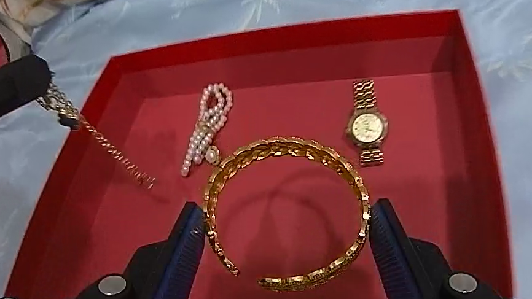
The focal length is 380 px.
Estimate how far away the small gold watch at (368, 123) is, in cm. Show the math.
Physical size ≈ 2.2 cm
Opposite edges: (349, 120), (388, 126)
Apparent size = √((388 − 349)² + (126 − 120)²) = 39 px
Distance = focal length × physical size ÷ apparent size = 380 × 2.2 ÷ 39 = 21.4 cm
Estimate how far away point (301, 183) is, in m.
0.208
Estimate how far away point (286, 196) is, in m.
0.206
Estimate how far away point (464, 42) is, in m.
0.181
